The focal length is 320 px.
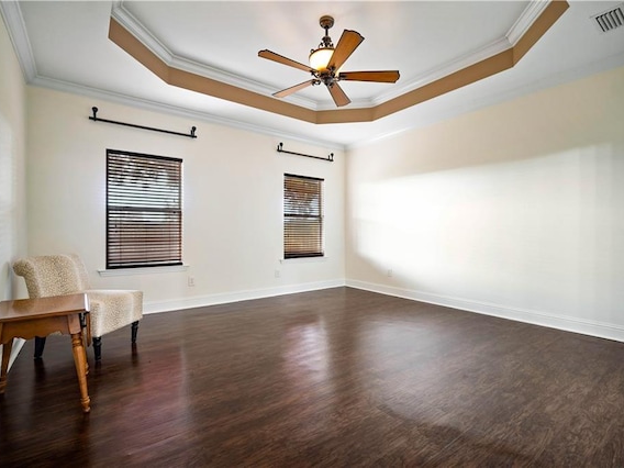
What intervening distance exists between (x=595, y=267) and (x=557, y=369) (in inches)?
57.5

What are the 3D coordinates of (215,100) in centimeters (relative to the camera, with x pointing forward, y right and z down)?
(411, -121, -168)

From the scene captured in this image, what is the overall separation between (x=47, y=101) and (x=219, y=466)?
13.4ft

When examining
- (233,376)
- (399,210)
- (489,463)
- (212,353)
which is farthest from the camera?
(399,210)

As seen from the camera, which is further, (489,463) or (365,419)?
(365,419)

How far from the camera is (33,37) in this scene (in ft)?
9.21

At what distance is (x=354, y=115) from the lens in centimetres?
495

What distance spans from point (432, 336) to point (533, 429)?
155 cm

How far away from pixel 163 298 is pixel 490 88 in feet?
15.8

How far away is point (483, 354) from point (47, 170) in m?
4.77

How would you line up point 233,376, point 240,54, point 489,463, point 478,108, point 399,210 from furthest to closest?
point 399,210 > point 478,108 > point 240,54 > point 233,376 > point 489,463

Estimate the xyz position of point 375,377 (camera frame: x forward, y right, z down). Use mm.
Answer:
(2371, 464, 1051)

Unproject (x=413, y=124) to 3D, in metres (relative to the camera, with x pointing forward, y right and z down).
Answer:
(4.99, 1.57, -1.69)

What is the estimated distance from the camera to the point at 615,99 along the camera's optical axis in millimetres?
3146

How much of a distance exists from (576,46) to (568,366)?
111 inches

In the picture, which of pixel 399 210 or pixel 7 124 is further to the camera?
pixel 399 210

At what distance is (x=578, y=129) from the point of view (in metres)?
3.39

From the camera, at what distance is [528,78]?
3537 mm

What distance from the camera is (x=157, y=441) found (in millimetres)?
1670

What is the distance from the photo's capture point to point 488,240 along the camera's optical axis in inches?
165

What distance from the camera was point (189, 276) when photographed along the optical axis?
448cm

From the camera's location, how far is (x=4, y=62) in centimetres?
250

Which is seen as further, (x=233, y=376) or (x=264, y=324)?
(x=264, y=324)
